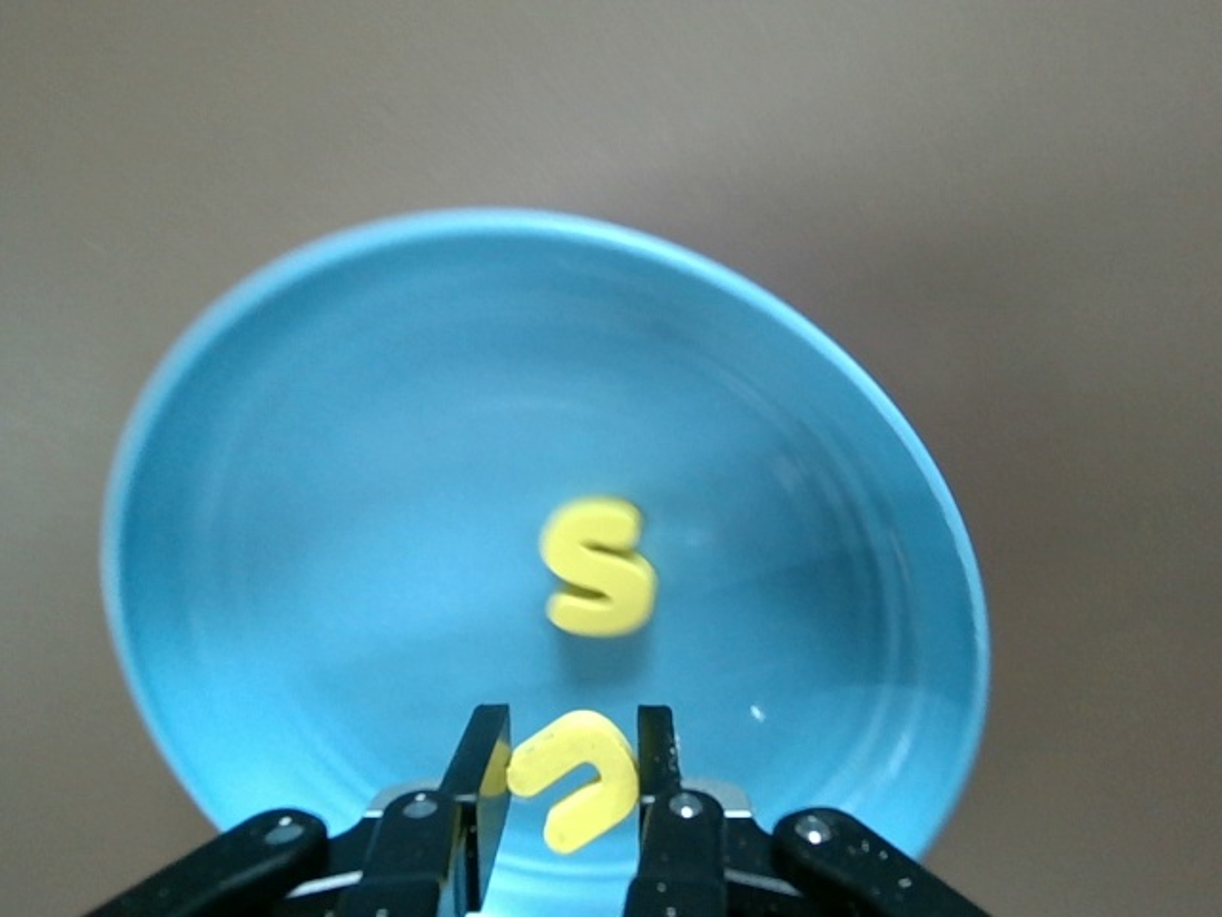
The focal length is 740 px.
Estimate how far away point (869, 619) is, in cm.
16.1
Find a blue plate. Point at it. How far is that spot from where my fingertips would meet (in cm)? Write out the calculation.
Where the fingertips would meet: pixel (570, 746), depth: about 16.4 cm
Blue plate: pixel (344, 495), depth: about 17.5 cm
Forward = object depth - fingertip depth = 17.5 - 16.4 = 1.1 cm
Right of the fingertips: about -5.4 cm
Down from the fingertips: about -5.5 cm
Straight-line distance = sqrt(forward^2 + right^2 + down^2) = sqrt(1.1^2 + (-5.4)^2 + (-5.5)^2) = 7.8 cm
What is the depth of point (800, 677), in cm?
17.2
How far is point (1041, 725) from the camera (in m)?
0.18
